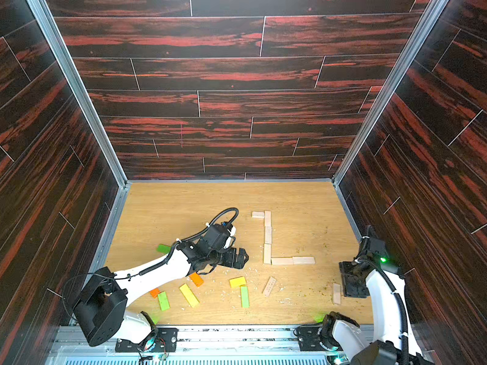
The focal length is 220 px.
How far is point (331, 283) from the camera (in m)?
0.871
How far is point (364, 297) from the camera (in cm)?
69.2
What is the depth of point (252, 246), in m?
0.967
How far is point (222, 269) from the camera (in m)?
0.911
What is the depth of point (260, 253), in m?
0.950
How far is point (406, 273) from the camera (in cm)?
79.7
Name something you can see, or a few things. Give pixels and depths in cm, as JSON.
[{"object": "natural wood block printed", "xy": [270, 286], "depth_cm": 85.2}, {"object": "natural wood block body", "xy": [267, 247], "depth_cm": 96.0}, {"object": "natural wood block neck", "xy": [268, 231], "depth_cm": 100.6}, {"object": "natural wood block diagonal", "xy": [281, 261], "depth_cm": 91.5}, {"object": "short yellow block", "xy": [238, 282], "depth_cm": 86.6}, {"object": "yellow block", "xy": [186, 291], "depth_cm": 84.4}]
